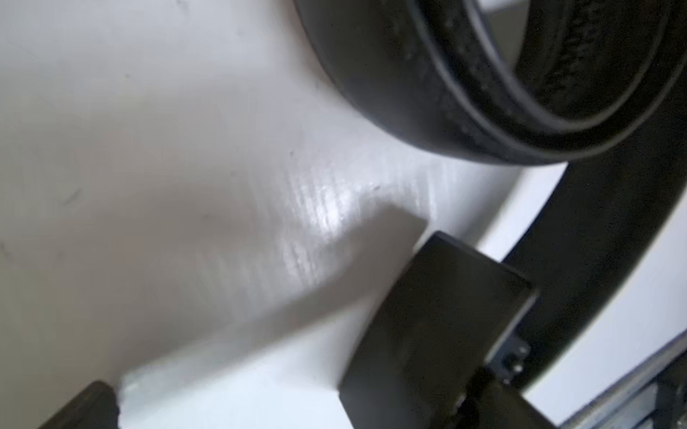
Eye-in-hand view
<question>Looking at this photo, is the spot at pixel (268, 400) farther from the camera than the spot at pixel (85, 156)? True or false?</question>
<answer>True.</answer>
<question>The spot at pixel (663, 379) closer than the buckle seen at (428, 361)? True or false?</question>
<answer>False.</answer>
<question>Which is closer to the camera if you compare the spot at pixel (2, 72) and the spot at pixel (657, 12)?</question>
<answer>spot at pixel (2, 72)</answer>
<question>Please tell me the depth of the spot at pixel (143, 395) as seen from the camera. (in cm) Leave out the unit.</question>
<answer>9.9</answer>
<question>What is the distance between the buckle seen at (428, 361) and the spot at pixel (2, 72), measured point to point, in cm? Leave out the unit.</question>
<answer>12.3</answer>
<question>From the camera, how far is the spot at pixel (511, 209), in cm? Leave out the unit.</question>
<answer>15.2</answer>
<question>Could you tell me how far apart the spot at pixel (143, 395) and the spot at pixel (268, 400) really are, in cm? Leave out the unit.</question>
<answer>4.0</answer>
